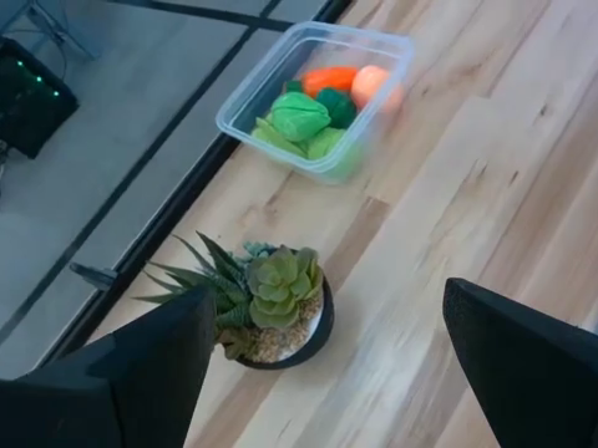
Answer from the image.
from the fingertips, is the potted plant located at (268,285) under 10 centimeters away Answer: No
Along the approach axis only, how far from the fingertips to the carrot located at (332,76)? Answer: 38.8 centimeters
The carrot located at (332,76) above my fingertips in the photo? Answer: Yes
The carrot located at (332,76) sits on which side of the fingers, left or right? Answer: Right
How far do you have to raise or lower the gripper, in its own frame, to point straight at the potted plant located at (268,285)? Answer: Down by 9.5 centimeters
